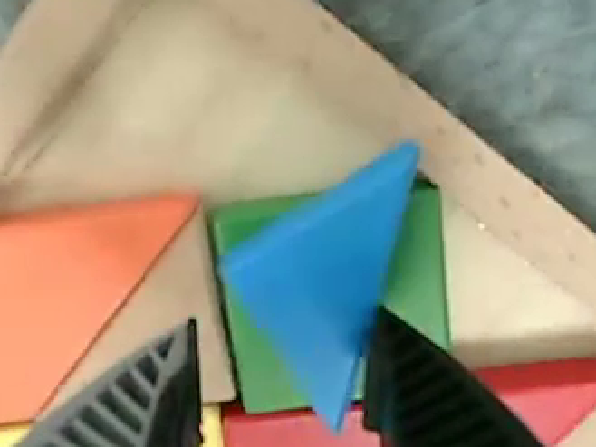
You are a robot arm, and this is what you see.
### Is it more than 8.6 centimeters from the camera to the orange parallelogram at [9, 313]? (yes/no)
Yes

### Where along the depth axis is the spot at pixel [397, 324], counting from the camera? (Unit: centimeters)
11.9 centimeters

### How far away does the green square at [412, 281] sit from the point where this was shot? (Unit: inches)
4.9 inches

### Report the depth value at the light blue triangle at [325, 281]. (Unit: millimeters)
117 millimeters

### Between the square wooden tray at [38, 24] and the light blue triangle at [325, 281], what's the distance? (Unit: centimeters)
5.2 centimeters

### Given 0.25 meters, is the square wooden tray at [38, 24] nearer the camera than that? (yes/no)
Yes

